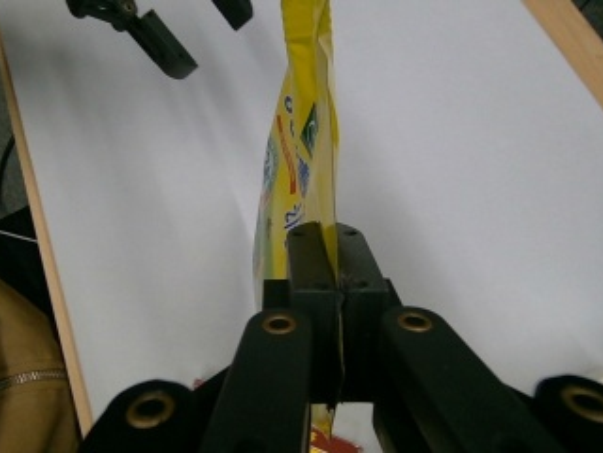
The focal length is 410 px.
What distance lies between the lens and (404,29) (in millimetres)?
412

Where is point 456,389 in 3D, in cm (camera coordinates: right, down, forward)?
(2.1, 2.2, 5.6)

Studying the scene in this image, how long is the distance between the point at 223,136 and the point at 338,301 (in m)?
0.304

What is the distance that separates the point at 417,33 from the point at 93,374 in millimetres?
419

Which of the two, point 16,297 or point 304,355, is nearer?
point 304,355

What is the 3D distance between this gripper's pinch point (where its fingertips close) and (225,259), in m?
0.220

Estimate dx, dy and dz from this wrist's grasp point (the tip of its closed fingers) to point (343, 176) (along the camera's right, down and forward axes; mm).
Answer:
(32, -49, 241)

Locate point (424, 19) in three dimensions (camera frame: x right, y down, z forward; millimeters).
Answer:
(125, -209, 418)

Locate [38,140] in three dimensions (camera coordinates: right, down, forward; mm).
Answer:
(-226, -74, 342)

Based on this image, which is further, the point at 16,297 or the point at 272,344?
the point at 16,297

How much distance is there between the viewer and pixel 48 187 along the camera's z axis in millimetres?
329

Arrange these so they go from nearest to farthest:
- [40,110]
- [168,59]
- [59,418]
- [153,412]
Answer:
[153,412]
[168,59]
[59,418]
[40,110]

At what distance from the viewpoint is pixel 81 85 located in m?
0.361

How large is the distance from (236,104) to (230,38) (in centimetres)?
7.5

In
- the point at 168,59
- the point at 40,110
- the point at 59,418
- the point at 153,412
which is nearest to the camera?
the point at 153,412

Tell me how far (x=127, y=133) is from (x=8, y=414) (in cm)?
23.4

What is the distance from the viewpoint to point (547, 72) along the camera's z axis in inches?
16.02

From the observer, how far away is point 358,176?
1.165ft

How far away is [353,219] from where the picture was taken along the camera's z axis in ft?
1.123

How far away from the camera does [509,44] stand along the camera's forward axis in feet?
1.363

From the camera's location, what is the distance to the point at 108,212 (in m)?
0.327

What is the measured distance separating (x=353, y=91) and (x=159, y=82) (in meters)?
0.179

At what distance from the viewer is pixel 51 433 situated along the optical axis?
11.83 inches

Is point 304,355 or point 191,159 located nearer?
point 304,355

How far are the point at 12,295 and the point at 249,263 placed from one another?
0.709 feet

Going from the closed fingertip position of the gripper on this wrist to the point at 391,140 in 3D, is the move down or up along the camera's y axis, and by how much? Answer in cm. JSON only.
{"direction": "up", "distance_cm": 8.3}

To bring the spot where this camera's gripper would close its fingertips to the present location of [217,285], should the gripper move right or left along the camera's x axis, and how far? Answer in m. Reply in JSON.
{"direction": "left", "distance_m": 0.070}
